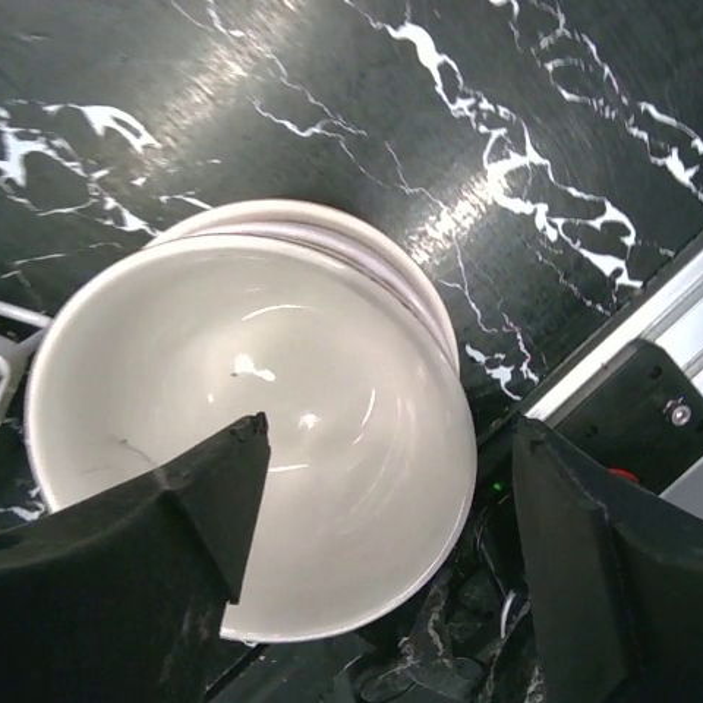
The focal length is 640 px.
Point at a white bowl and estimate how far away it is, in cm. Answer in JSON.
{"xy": [280, 337], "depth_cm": 21.0}
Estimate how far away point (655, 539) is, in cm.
7.4
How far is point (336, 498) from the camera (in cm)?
20.3
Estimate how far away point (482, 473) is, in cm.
30.1
